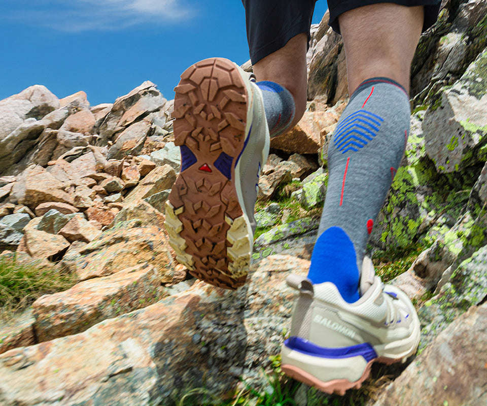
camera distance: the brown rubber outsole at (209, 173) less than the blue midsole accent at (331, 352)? no
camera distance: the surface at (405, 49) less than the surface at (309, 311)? no
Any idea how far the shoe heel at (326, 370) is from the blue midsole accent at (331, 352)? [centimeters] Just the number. 2.2
